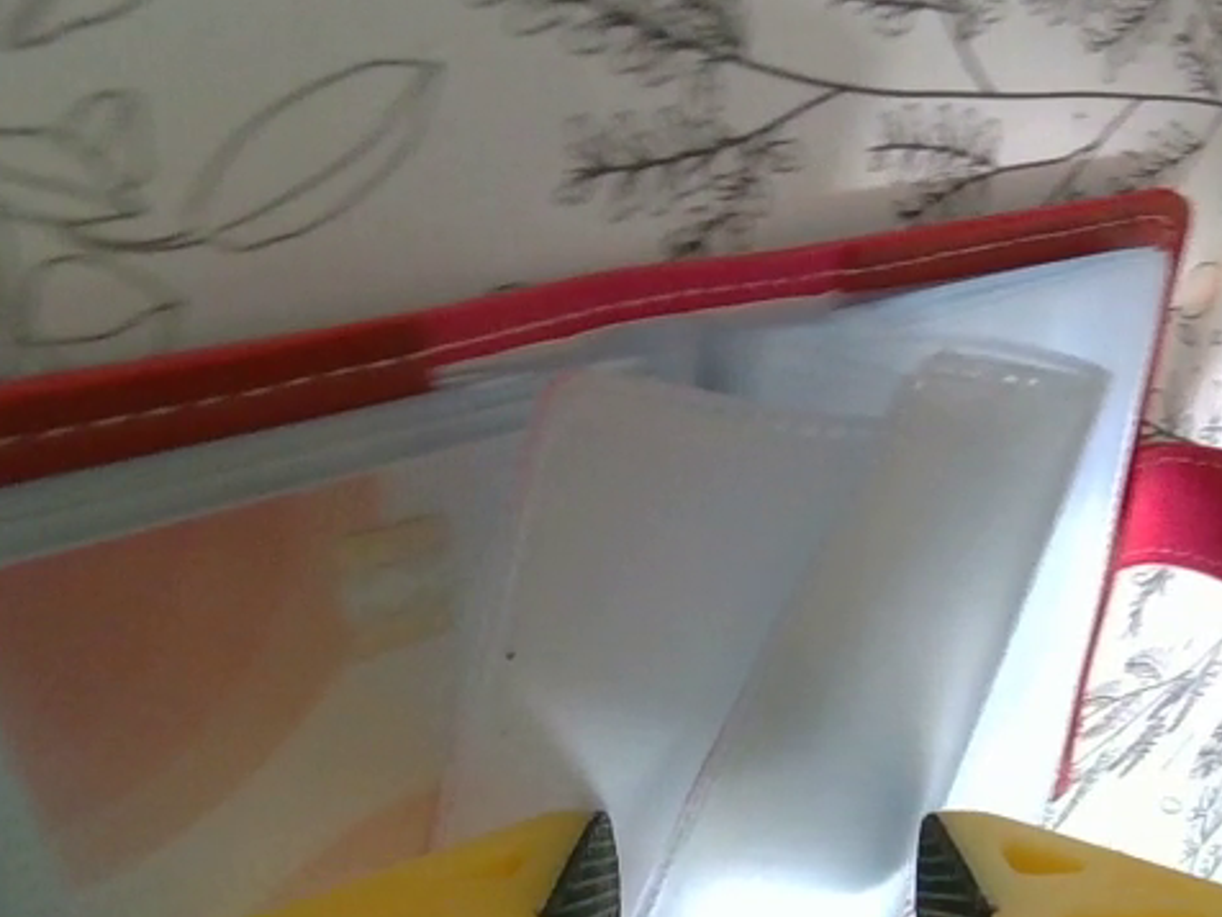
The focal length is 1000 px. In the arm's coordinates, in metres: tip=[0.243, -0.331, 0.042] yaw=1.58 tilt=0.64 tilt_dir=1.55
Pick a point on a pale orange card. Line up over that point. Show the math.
Pale orange card: at (178, 666)
Going straight down, the gripper lands at: (701, 787)
Gap right in the picture ≈ -0.041 m
Gap up in the picture ≈ 0.025 m
Picture right, in the arm's axes = (cos(yaw), sin(yaw)) = (cos(1.58), sin(1.58)) = (-0.009, 1.000)
Picture up, in the arm's axes = (-sin(yaw), cos(yaw)) = (-1.000, -0.009)
Move = gap right × picture right + gap up × picture up = -0.041 × (-0.009, 1.000) + 0.025 × (-1.000, -0.009) = (-0.025, -0.041) m
Target = tip + move = (0.243, -0.331) + (-0.025, -0.041) = (0.218, -0.372) m
Distance to move = √((-0.025)² + (-0.041)²) = 0.048 m
Lined up to begin with (within 0.02 m)? 0.048 ≥ 0.02, so no
